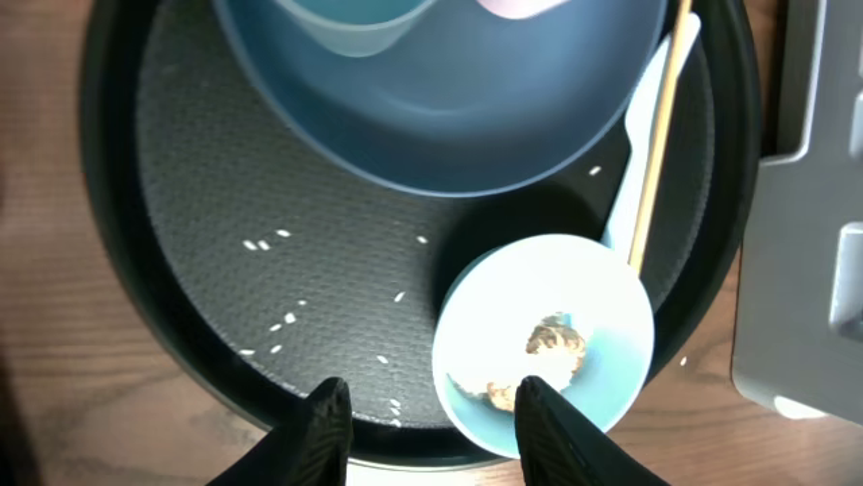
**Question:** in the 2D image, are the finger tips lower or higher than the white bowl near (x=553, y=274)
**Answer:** Lower.

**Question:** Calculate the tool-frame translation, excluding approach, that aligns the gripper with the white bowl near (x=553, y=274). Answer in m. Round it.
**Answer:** 0.07 m right, then 0.05 m down.

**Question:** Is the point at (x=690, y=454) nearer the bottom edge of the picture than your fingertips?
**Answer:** Yes.

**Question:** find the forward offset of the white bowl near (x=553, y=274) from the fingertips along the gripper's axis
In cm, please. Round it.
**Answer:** 15 cm.

